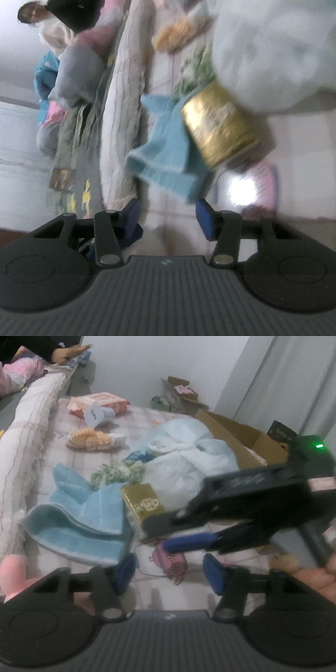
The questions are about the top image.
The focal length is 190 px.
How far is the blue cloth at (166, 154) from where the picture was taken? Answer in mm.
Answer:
About 233 mm.
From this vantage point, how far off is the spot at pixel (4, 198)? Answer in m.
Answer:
I'd say 1.924 m.
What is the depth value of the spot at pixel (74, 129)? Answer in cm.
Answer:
The depth is 66.5 cm.
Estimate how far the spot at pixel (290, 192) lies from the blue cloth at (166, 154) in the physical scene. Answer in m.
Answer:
It comes to 0.146 m.
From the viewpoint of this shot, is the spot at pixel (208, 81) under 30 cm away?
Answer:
yes
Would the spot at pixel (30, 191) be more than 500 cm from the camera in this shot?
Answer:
no
